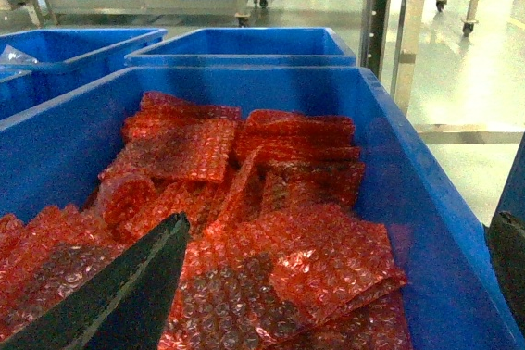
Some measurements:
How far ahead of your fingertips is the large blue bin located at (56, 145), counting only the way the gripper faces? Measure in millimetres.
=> 233 mm
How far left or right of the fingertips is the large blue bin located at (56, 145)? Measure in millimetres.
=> 255 mm to the left
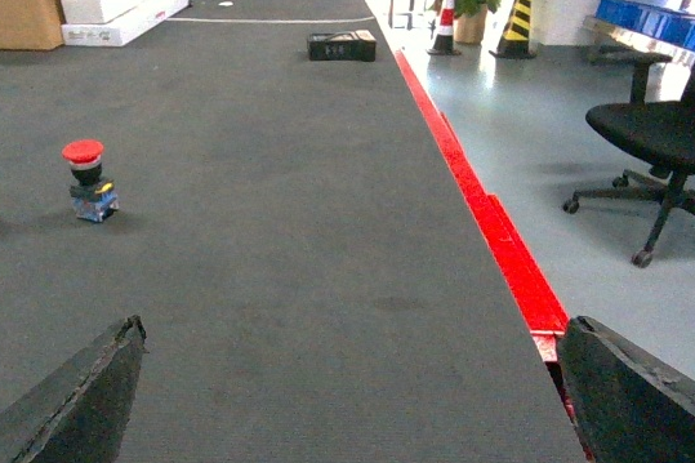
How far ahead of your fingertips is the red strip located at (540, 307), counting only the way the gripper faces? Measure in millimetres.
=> 268 mm
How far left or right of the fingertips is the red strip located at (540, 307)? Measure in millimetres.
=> 191 mm to the right
